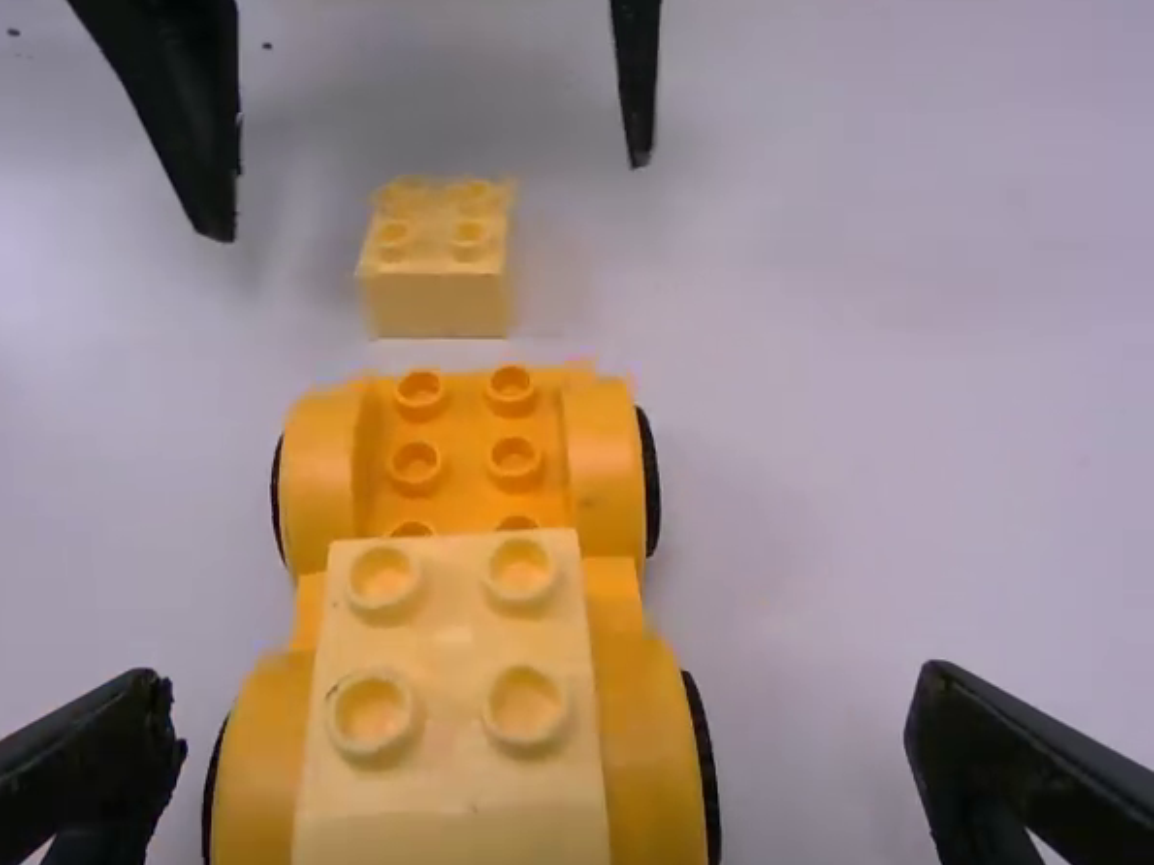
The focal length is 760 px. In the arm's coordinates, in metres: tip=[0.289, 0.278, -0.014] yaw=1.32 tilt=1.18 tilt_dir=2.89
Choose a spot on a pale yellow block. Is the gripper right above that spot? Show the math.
Pale yellow block: pixel (452, 776)
Spot straight below the gripper: (541, 710)
Gap right in the picture ≈ -0.008 m
Gap up in the picture ≈ -0.011 m
Picture right, in the arm's axes = (cos(yaw), sin(yaw)) = (cos(1.32), sin(1.32)) = (0.248, 0.969)
Picture up, in the arm's axes = (-sin(yaw), cos(yaw)) = (-0.969, 0.248)
Move = gap right · picture right + gap up · picture up = -0.008 · (0.248, 0.969) + (-0.011) · (-0.969, 0.248) = (0.009, -0.010) m
New position = tip + move = (0.289, 0.278) + (0.009, -0.010) = (0.298, 0.268) m
Length of the move = √(0.009² + (-0.010)²) = 0.013 m
Lined up (within 0.02 m)? 0.013 < 0.02, so yes
